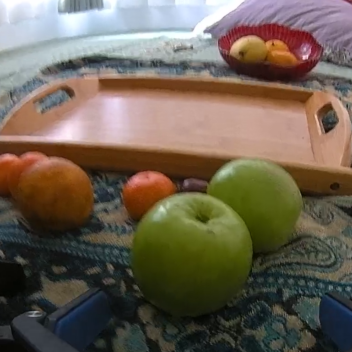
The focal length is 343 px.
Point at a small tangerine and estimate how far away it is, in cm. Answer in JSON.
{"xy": [148, 193], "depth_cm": 21.7}
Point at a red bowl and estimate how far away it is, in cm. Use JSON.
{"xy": [270, 52], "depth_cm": 63.8}
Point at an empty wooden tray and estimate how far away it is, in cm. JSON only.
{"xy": [172, 124], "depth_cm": 35.2}
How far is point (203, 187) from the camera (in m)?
0.228
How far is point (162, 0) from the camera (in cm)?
159.1
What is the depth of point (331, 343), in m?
0.148
